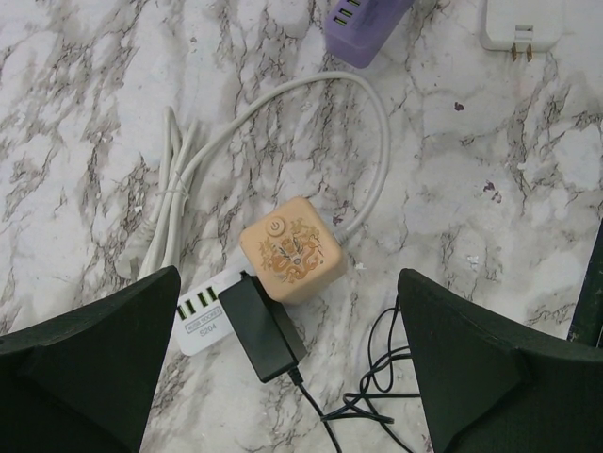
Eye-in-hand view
Q1. If a tracker's offset is estimated x minus true x (rightward positive), and it put the estimate on the purple power strip located at 359,25 when the truth was the white power strip located at 202,325, is the offset negative or positive?
A1. Positive.

Q2. If the purple power strip located at 359,25 is towed to the right on screen, is it being pulled toward the white power strip located at 202,325?
A2. No.

